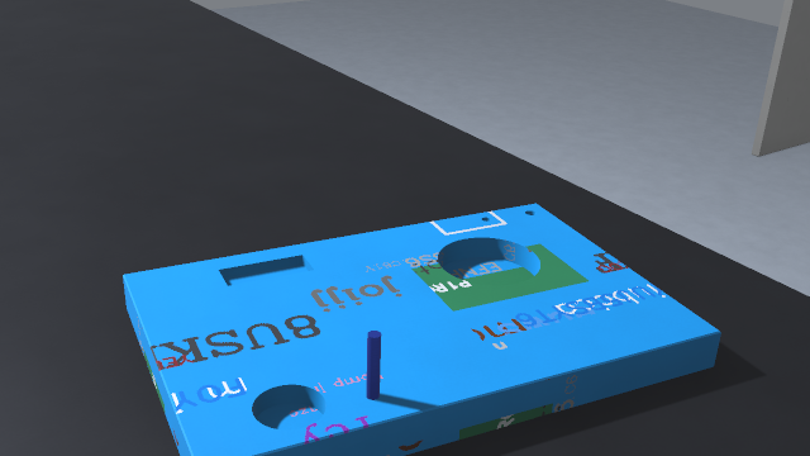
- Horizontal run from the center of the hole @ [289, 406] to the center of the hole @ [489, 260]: 12 cm
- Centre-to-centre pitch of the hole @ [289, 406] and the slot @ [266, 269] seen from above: 9 cm
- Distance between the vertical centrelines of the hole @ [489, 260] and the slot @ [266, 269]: 9 cm
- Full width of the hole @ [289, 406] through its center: 2 cm
